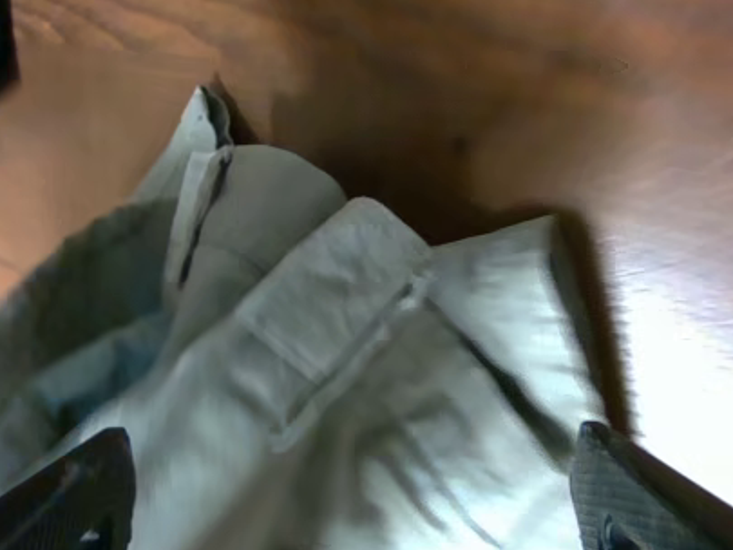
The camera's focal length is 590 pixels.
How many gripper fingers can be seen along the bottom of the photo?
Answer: Two
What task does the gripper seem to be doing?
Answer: It seems to be handling a crumpled piece of fabric, perhaps to fold or pick it up.
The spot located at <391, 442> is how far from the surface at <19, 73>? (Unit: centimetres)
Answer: 38.2 centimetres.
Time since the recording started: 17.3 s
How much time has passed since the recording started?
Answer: 17.3 s
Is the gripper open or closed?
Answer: Open
